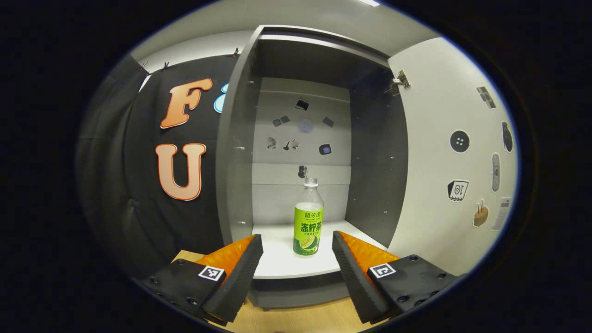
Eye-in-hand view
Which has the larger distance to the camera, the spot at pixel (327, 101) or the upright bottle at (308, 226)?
The spot at pixel (327, 101).
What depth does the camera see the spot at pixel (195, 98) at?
15.5cm.
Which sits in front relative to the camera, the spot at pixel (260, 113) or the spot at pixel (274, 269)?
The spot at pixel (274, 269).
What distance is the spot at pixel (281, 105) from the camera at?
13.7cm.
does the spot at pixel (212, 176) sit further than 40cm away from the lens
No.
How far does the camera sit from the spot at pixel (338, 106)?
14.8cm.
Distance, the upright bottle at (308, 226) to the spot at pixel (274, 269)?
3.8cm.
